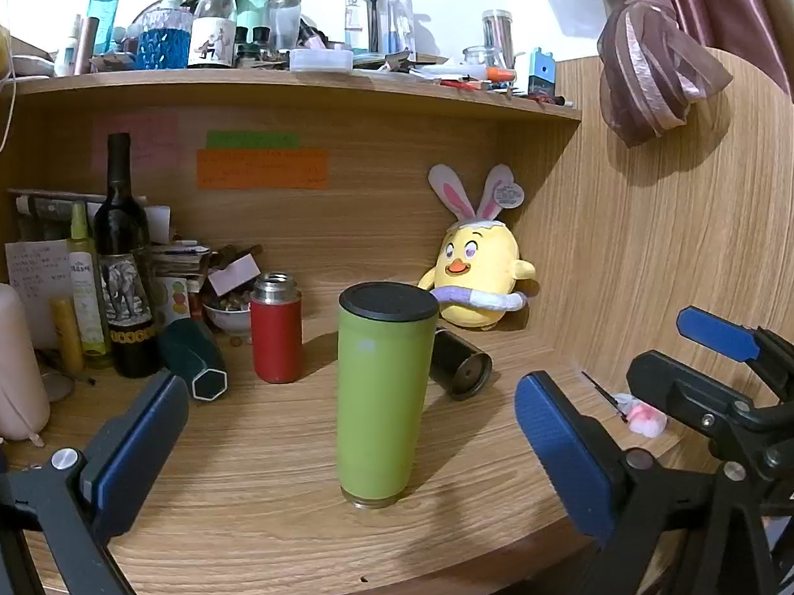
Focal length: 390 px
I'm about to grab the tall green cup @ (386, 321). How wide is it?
0.06 m
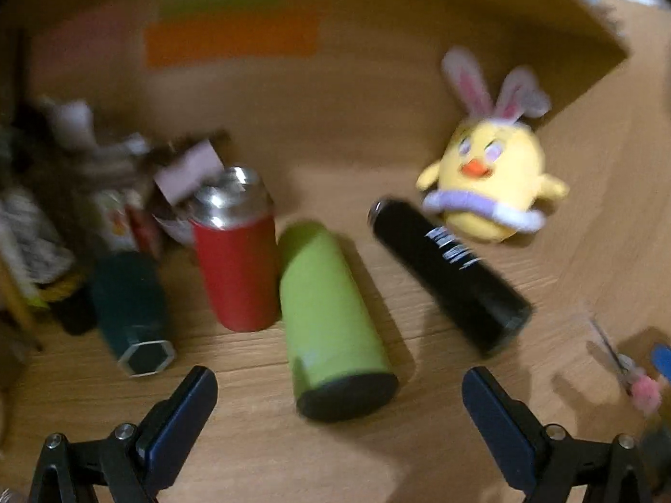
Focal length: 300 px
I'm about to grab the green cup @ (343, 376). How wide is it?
0.06 m
